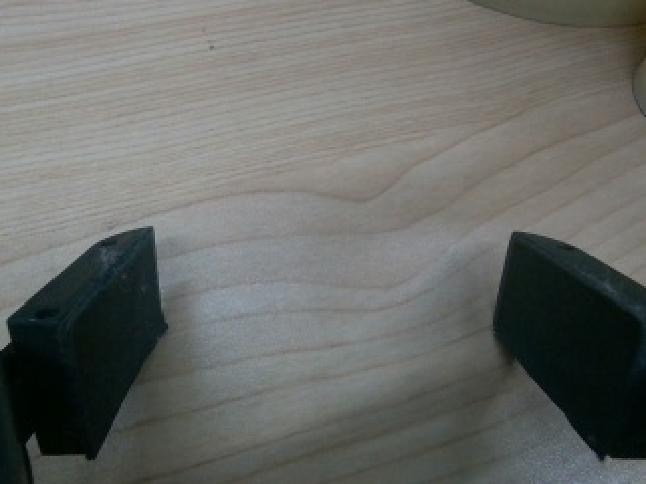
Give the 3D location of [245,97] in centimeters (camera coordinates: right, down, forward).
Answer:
(-2.5, -4.5, 13.6)

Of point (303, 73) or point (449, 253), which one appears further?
point (303, 73)

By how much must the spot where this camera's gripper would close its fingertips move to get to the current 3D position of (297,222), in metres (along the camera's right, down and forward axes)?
(-0.007, -0.013, 0.003)

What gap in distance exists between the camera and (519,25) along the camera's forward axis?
156 mm

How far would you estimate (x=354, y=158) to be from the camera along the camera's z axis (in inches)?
5.02

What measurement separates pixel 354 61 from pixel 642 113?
0.298 feet

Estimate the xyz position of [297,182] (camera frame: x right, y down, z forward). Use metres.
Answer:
(-0.007, -0.017, 0.123)

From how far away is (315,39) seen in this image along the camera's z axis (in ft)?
0.49

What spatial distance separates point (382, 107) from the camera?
0.14 m

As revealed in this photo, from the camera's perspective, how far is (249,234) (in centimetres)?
11.4

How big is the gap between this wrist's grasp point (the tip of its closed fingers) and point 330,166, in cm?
3.2

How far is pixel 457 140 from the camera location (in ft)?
0.44

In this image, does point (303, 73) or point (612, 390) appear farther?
point (303, 73)

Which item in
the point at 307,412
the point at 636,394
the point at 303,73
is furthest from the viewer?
the point at 303,73

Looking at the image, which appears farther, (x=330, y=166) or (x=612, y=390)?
(x=330, y=166)

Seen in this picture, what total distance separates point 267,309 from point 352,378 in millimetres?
25

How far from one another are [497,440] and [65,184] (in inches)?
4.97

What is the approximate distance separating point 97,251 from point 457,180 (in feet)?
0.31

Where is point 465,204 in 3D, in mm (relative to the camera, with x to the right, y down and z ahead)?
(39, -10, 123)

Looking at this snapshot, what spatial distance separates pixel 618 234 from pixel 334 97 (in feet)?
0.29

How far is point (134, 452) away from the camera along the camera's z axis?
90mm

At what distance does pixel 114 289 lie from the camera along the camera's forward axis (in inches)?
2.77

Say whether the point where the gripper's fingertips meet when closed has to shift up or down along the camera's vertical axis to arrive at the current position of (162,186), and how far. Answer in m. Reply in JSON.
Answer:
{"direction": "up", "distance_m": 0.023}

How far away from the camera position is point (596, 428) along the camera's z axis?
7.2cm

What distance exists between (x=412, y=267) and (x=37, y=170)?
108 millimetres

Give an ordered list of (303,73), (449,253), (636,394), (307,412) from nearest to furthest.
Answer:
1. (636,394)
2. (307,412)
3. (449,253)
4. (303,73)

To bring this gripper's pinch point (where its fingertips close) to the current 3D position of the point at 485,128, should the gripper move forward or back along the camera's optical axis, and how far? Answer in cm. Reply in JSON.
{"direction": "forward", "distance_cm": 2.2}
